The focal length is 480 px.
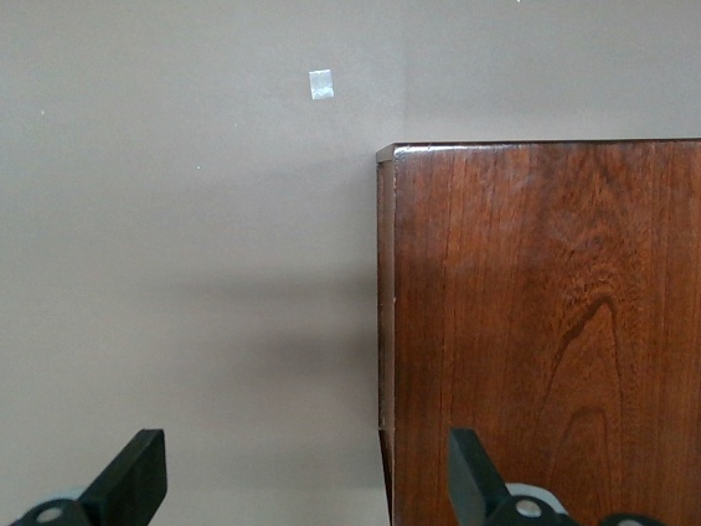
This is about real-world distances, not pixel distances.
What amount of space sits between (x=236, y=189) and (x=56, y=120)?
0.214m

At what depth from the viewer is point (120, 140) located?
1.736ft

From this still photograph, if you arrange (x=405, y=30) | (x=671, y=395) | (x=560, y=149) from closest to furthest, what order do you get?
(x=560, y=149), (x=671, y=395), (x=405, y=30)

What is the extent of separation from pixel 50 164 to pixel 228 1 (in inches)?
10.67

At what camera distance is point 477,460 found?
129 mm

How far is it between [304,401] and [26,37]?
0.517 m

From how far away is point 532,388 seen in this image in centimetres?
37.3

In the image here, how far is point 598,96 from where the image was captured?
53.2 centimetres

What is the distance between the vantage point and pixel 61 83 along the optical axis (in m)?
0.516

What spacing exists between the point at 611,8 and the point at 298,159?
0.372 m

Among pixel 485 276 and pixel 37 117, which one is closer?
pixel 485 276

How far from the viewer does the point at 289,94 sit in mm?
525

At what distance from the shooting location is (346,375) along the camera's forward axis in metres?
0.587

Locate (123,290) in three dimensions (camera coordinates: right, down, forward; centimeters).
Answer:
(-27.0, 3.3, 56.2)

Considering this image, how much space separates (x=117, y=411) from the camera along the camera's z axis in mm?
590

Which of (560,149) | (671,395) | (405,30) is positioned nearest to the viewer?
(560,149)

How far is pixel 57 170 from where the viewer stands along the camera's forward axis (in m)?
0.534

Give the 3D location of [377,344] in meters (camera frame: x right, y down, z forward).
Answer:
(0.032, 0.097, 0.579)

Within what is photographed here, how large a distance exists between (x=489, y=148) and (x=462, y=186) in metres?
0.032

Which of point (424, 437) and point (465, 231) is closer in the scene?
point (465, 231)

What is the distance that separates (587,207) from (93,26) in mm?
522

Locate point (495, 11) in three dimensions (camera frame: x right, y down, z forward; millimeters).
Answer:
(155, -269, 513)

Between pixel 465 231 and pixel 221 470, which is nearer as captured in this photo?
pixel 465 231
